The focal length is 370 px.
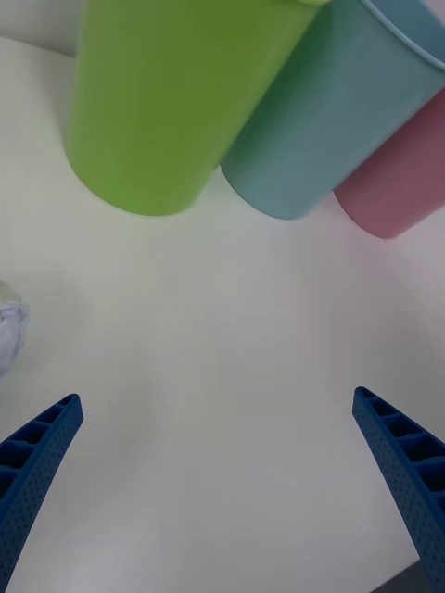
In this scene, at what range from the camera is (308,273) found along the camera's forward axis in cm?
43.7

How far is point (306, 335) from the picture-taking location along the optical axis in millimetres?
387

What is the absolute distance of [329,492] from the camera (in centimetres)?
31.7

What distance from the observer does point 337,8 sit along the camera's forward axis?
0.29 meters

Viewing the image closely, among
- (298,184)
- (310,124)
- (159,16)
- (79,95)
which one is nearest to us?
(159,16)

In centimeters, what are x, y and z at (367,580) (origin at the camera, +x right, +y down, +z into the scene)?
(12.2, 23.4, 30.0)

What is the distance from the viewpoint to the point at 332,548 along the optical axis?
0.974 ft

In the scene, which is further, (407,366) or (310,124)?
(407,366)

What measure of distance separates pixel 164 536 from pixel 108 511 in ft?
0.14

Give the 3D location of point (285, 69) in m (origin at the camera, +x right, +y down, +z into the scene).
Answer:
(0.060, -0.214, 0.338)

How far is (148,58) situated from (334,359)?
1.040 feet

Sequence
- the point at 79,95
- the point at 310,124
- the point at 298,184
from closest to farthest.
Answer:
the point at 79,95, the point at 310,124, the point at 298,184

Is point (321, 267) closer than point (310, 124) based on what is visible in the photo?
No

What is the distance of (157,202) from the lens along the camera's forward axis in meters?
0.35

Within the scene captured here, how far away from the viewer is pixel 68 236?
321mm

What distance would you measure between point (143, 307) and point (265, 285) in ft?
0.46

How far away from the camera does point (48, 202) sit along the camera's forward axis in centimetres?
32.9

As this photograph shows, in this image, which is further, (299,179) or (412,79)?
(299,179)

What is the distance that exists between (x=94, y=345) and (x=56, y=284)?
0.196 feet

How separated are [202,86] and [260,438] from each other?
0.903 ft

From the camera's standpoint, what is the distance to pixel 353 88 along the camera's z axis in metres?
0.31

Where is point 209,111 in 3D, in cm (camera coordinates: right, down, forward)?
(-0.8, -13.9, 26.9)

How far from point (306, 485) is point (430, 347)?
27.8cm
